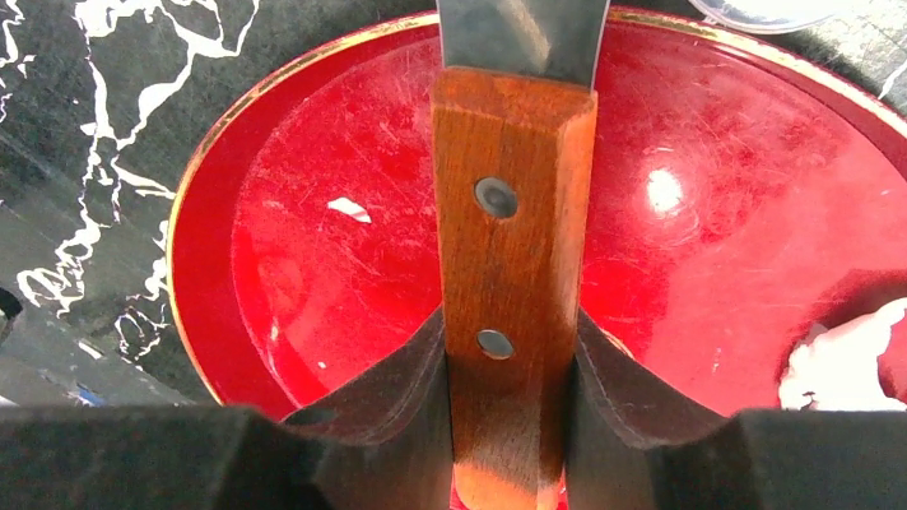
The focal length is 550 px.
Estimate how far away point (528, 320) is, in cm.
9.4
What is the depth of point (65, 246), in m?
0.25
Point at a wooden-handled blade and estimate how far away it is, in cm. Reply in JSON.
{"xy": [515, 123], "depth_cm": 7.6}
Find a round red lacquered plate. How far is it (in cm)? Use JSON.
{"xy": [785, 212], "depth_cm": 16.7}
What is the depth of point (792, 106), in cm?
14.9
